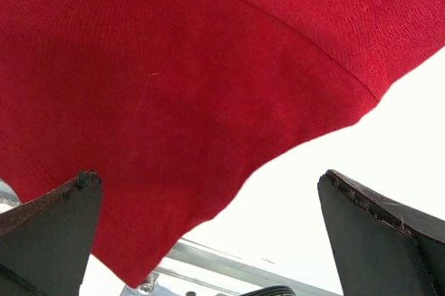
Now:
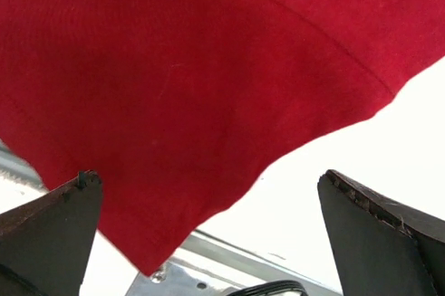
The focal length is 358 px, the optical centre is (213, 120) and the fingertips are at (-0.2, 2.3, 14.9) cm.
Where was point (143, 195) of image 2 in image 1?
[125, 206]
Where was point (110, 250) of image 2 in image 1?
[95, 262]
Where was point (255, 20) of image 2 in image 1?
[234, 26]
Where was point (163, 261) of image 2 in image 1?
[150, 271]
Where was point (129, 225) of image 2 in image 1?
[112, 238]
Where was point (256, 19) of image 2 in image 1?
[236, 25]
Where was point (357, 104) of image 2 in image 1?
[341, 110]
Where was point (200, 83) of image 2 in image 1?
[180, 92]
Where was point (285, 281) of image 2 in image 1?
[274, 288]
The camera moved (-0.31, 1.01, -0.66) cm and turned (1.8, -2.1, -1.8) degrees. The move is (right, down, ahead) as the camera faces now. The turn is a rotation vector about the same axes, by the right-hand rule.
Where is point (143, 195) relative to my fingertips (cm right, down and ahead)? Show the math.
Same point in image 1: (125, 206)
Lens distortion: small
Corrected for the turn = (125, 206) rotated by (-1.8, 2.1, 1.8) degrees = (135, 215)
Parallax in y = 215 - 195 = 20 px
Pixels from centre = 215 - 120 = 95 px
Depth = (focal length * move down - pixels from centre * move ahead) / parallax = (358 * 1.01 - 95 * (-0.66)) / 20 = (361.58 - (-62.7)) / 20 = 424.28 / 20 = 21.2 cm
Right of the camera = (x - centre x) * depth / focal length = (143 - 213) * 21.2 / 358 = -4.1 cm
Down from the camera = (y - centre y) * depth / focal length = (195 - 120) * 21.2 / 358 = 4.4 cm
From the fingertips = (right, down, depth) - fingertips = (-4.1, 4.4, 21.2) - (-0.2, 2.3, 14.9) = (-3.9, 2.1, 6.3) cm
Between the fingers? no
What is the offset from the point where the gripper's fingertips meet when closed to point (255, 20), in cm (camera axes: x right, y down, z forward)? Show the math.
Same point in image 1: (234, 26)
Lens distortion: small
Corrected for the turn = (234, 26) rotated by (-1.8, 2.1, 1.8) degrees = (250, 39)
Parallax in y = 39 - 20 = 19 px
Pixels from centre = 39 - 120 = -81 px
Depth = (focal length * move down - pixels from centre * move ahead) / parallax = (358 * 1.01 - (-81) * (-0.66)) / 19 = (361.58 - 53.46) / 19 = 308.12 / 19 = 16.2 cm
Right of the camera = (x - centre x) * depth / focal length = (255 - 213) * 16.2 / 358 = 1.9 cm
Down from the camera = (y - centre y) * depth / focal length = (20 - 120) * 16.2 / 358 = -4.5 cm
From the fingertips = (right, down, depth) - fingertips = (1.9, -4.5, 16.2) - (-0.2, 2.3, 14.9) = (2.1, -6.8, 1.3) cm
Between the fingers? no
